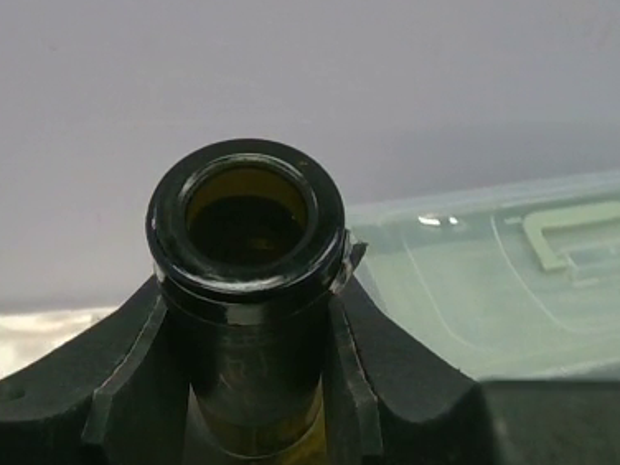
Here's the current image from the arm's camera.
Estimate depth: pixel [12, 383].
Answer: 8 centimeters
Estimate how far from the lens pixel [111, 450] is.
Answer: 7 centimeters
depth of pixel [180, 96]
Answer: 53 centimeters
